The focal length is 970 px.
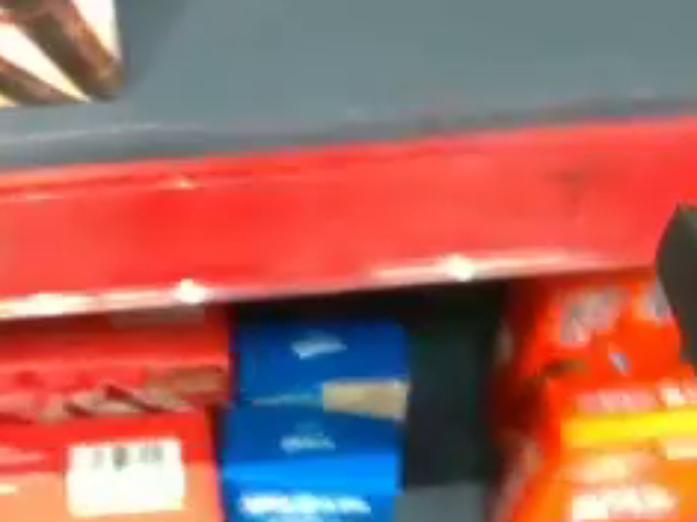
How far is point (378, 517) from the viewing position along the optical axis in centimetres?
53.1

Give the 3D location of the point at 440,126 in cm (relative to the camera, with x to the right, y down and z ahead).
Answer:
(2.5, -3.8, 27.8)

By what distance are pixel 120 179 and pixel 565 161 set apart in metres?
0.124

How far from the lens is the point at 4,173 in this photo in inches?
10.23

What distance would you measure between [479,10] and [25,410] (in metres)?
0.364

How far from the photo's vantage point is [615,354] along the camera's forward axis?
0.606 meters

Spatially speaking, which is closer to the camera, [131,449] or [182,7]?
[182,7]

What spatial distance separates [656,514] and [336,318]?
0.209m

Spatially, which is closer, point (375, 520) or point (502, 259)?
point (502, 259)

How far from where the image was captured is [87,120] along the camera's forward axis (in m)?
0.265

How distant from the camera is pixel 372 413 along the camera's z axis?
0.543 metres

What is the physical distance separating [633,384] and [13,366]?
1.096 ft

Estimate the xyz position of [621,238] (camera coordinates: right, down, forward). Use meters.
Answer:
(0.078, -0.006, 0.295)

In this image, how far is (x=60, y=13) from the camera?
247mm

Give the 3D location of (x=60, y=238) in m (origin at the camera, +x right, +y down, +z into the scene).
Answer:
(-0.080, -0.006, 0.261)

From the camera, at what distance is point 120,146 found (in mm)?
264

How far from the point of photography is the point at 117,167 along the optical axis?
26.1 cm

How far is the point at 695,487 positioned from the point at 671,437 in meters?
0.056

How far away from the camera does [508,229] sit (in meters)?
0.286

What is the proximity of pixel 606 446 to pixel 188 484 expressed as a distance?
0.211 m

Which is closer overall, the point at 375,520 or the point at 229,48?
the point at 229,48
